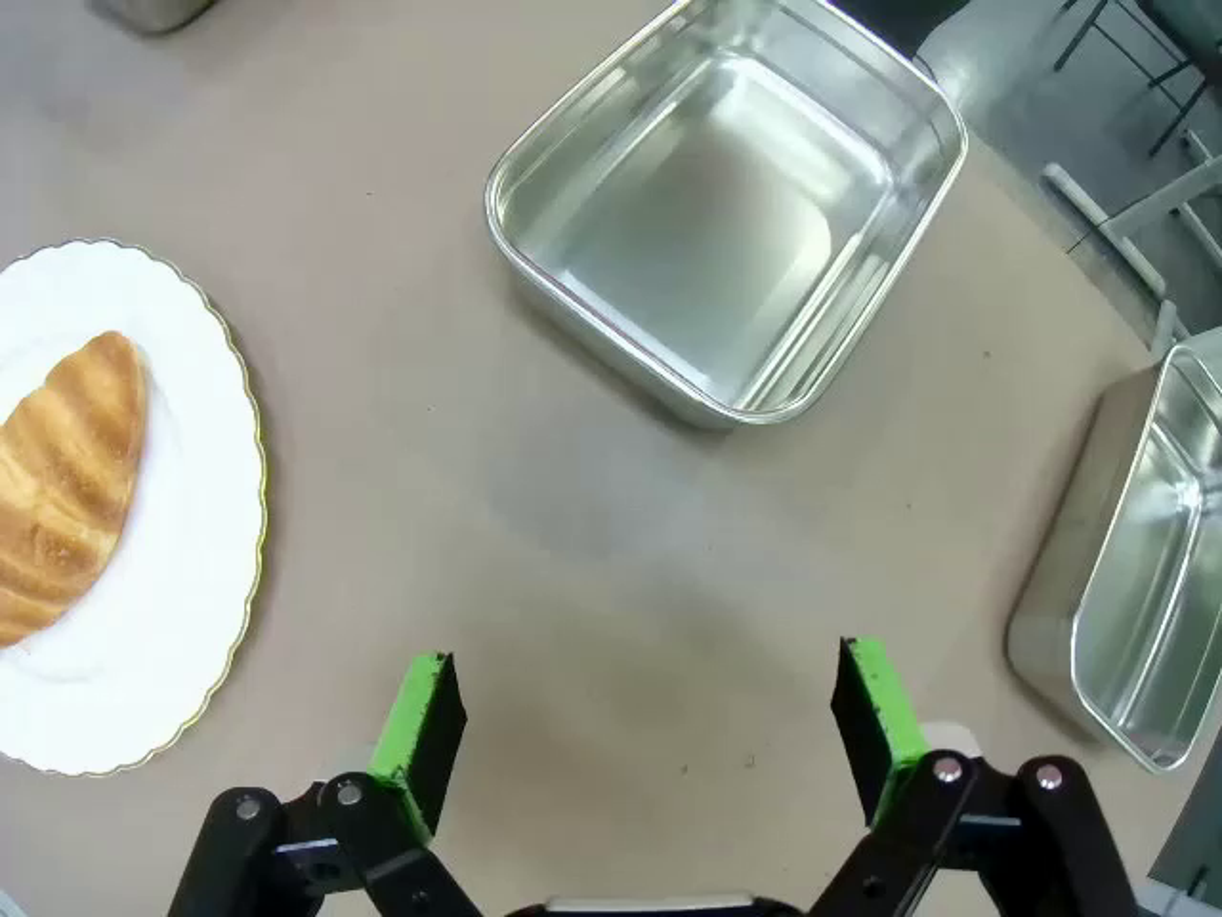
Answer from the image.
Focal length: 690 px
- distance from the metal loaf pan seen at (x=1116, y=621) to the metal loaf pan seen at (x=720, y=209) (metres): 0.283
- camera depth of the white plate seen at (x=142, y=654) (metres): 0.209
